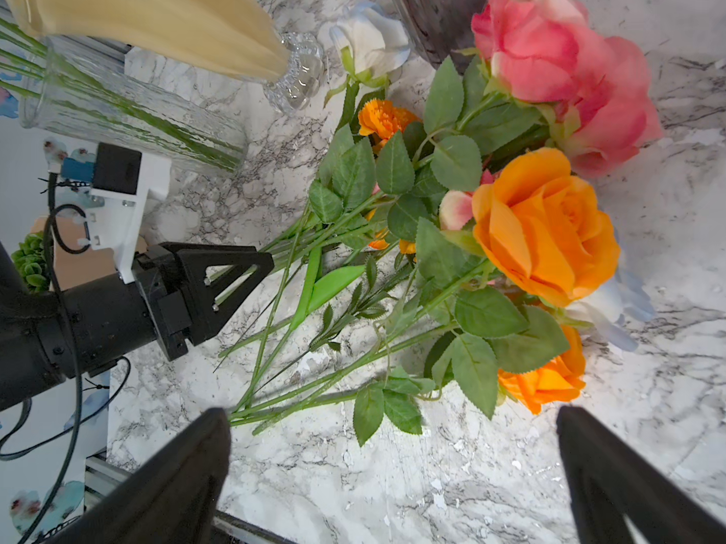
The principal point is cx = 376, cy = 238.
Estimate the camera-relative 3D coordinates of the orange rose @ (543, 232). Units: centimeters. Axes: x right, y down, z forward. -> 7.2, -0.1, 15.6
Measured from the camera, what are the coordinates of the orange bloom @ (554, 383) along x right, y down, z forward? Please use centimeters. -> 10.2, 8.4, 20.7
